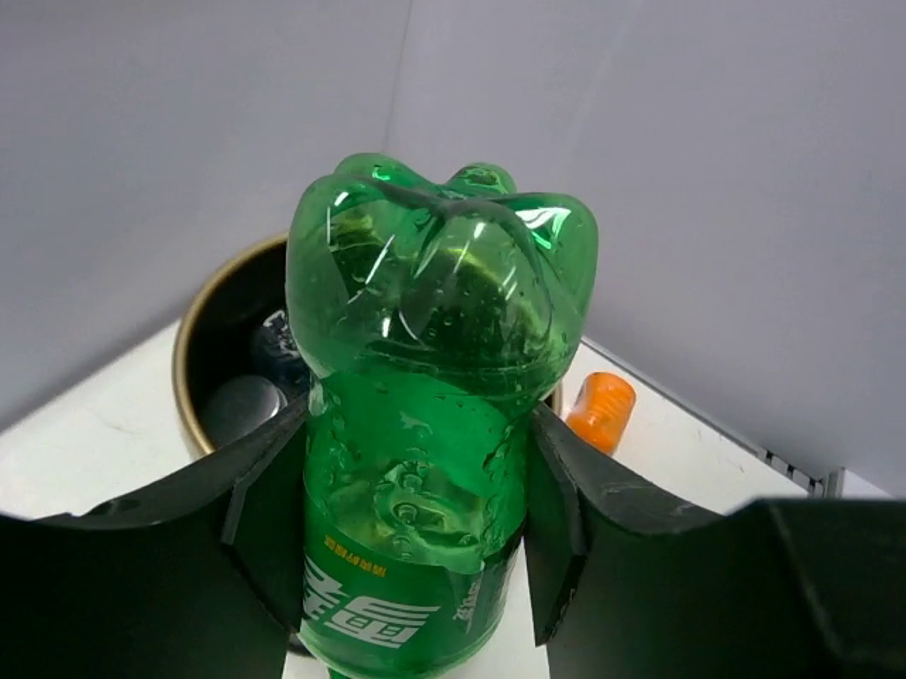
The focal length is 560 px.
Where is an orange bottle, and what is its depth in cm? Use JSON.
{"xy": [599, 418], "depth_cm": 59.0}
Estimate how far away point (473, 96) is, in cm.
68.3
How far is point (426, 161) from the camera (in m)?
0.777
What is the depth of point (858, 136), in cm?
50.2
